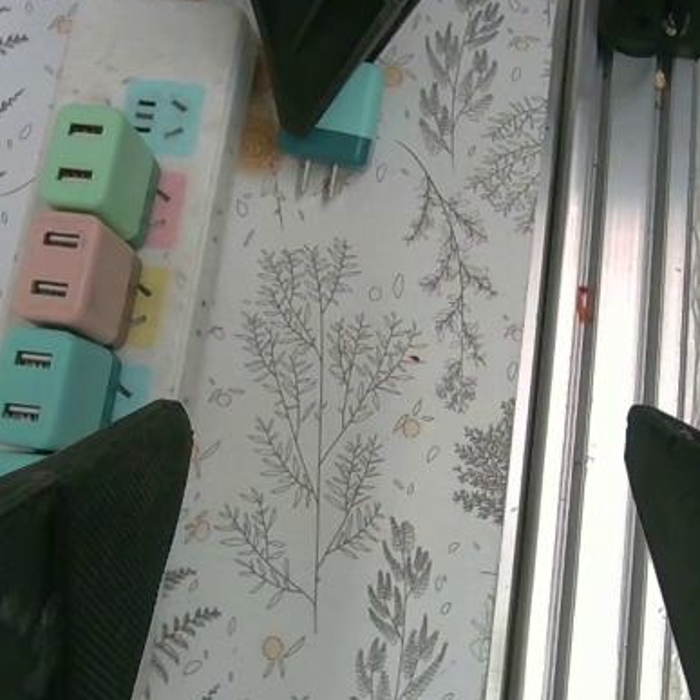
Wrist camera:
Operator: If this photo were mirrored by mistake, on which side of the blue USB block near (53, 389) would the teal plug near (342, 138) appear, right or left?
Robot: left
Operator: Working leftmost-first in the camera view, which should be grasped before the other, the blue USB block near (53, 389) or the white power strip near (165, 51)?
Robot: the blue USB block
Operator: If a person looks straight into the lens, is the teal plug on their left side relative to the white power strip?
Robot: yes
